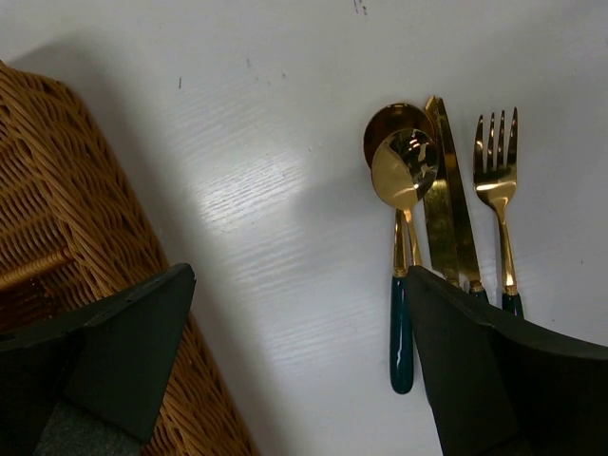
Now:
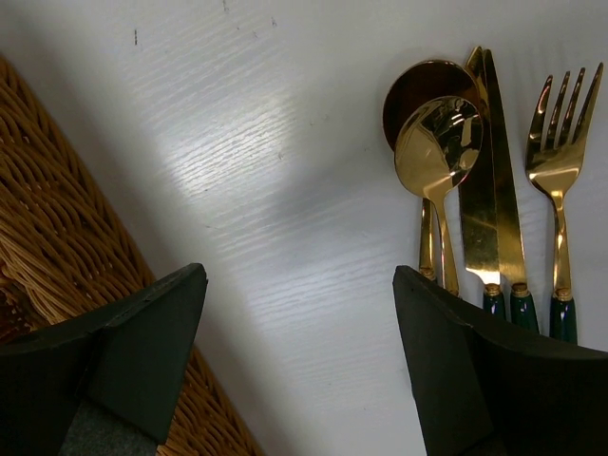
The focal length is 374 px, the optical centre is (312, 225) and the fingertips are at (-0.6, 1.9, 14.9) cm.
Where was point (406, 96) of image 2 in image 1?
[378, 128]
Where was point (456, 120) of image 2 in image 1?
[414, 144]
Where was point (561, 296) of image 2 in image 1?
[510, 291]
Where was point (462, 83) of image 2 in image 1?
[420, 120]
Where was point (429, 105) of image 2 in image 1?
[395, 133]
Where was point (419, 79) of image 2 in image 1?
[388, 116]
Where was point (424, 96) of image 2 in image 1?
[391, 128]
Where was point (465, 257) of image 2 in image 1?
[431, 258]
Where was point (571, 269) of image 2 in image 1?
[514, 268]
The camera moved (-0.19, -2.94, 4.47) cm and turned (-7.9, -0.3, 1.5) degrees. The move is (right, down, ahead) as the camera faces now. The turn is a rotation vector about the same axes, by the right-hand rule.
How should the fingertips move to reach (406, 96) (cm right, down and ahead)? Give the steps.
Same point in image 1: (378, 128)
Lens distortion: small
Corrected for the turn = (378, 128) rotated by (7.9, 0.3, -1.5) degrees = (380, 69)
Parallax in y = 69 - 96 = -27 px
Pixels from centre = 69 - 225 = -156 px
Depth = (focal length * move down - pixels from centre * move ahead) / parallax = (374 * (-2.94) - (-156) * 4.47) / (-27) = (-1099.56 - (-697.32)) / (-27) = -402.24 / (-27) = 14.9 cm
Right of the camera = (x - centre x) * depth / focal length = (406 - 312) * 14.9 / 374 = 3.7 cm
Down from the camera = (y - centre y) * depth / focal length = (96 - 225) * 14.9 / 374 = -5.1 cm
Offset = (right, down, depth) - fingertips = (3.7, -5.1, 14.9) - (-0.6, 1.9, 14.9) = (4.3, -7.0, 0.0) cm
Between the fingers? no
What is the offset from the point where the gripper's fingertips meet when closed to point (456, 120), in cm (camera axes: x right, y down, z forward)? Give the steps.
Same point in image 1: (414, 144)
Lens distortion: small
Corrected for the turn = (414, 144) rotated by (7.9, 0.3, -1.5) degrees = (417, 85)
Parallax in x = 417 - 456 = -39 px
Pixels from centre = 417 - 312 = 105 px
Depth = (focal length * move right - pixels from centre * move ahead) / parallax = (374 * (-0.19) - 105 * 4.47) / (-39) = (-71.06 - 469.35) / (-39) = -540.41 / (-39) = 13.9 cm
Right of the camera = (x - centre x) * depth / focal length = (456 - 312) * 13.9 / 374 = 5.4 cm
Down from the camera = (y - centre y) * depth / focal length = (120 - 225) * 13.9 / 374 = -3.9 cm
Offset = (right, down, depth) - fingertips = (5.4, -3.9, 13.9) - (-0.6, 1.9, 14.9) = (6.0, -5.8, -1.0) cm
Between the fingers? no
